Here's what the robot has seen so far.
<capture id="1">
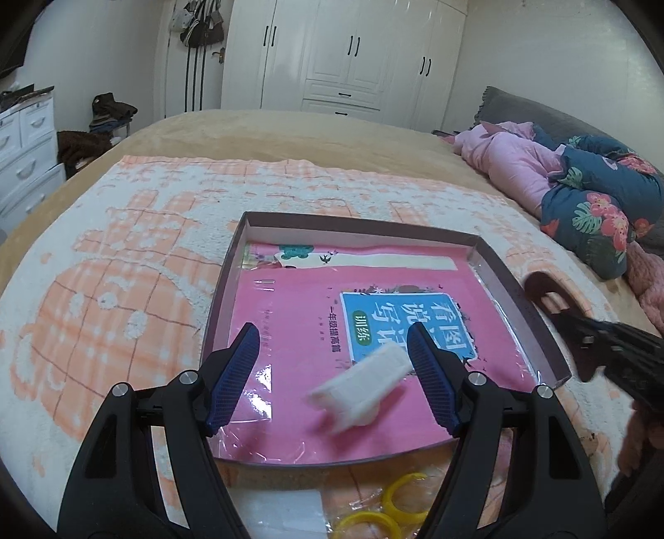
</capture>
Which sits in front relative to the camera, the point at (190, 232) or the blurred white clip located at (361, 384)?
blurred white clip located at (361, 384)
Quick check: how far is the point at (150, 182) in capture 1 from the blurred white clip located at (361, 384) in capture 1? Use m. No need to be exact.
0.45
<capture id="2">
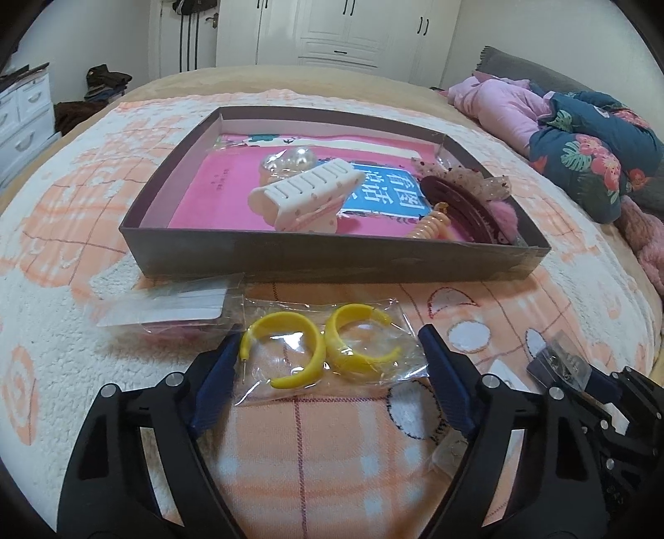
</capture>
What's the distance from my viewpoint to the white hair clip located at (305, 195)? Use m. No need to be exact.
0.13
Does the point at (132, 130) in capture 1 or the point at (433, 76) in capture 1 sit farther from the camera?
point at (433, 76) in capture 1
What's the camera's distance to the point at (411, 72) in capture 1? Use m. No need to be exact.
1.99
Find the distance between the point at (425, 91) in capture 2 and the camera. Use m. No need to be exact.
1.20
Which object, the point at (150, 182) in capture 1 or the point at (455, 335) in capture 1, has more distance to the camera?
point at (150, 182) in capture 1
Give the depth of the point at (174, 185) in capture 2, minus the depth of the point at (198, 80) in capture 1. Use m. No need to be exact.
-1.87
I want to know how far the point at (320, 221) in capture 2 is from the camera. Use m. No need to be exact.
0.16
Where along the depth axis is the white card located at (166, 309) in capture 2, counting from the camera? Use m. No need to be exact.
0.10
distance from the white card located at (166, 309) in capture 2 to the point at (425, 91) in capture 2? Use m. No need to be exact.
1.66
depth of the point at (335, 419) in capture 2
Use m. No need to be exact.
0.09
